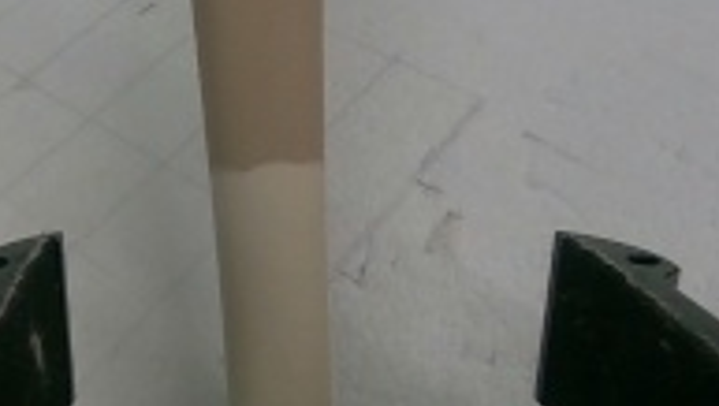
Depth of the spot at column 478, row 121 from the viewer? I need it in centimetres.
Around 15.9 centimetres.
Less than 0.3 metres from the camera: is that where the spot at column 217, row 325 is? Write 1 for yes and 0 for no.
1
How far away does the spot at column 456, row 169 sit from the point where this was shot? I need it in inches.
Approximately 5.9 inches.
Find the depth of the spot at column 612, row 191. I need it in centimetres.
The spot at column 612, row 191 sits about 15.0 centimetres away.
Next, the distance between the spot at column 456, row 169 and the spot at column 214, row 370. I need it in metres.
roughly 0.058 metres
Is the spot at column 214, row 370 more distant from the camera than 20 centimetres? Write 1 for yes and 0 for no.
0
